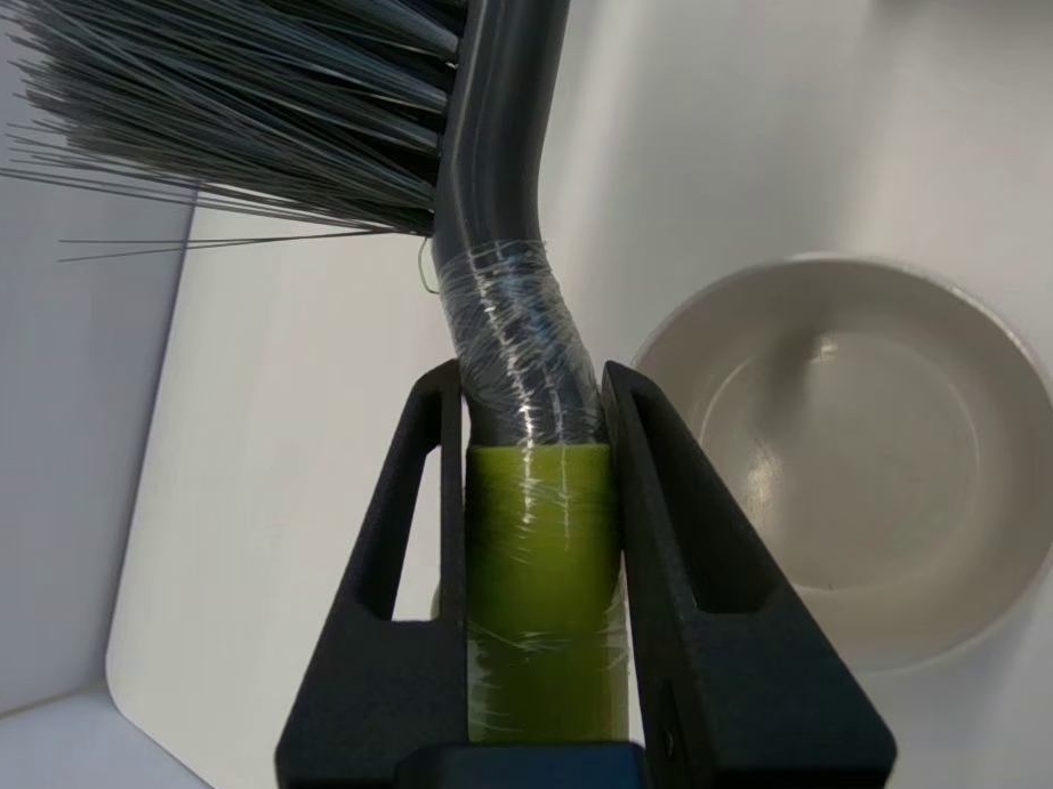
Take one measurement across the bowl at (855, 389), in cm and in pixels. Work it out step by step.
True span ≈ 12.6 cm
Opposite edges: (765, 265), (1010, 609)
Span in the image = sqrt((1010 - 765)^2 + (609 - 265)^2) = 422 px
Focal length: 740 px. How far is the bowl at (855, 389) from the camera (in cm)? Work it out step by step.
Depth = focal length * true span / span in the image = 740 * 12.6 / 422 = 22.1 cm
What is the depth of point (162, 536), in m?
0.431
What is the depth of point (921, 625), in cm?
23.2
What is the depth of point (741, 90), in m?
0.263
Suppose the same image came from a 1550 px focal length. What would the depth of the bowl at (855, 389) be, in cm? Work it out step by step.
Depth = focal length * true span / span in the image = 1550 * 12.6 / 422 = 46.3 cm
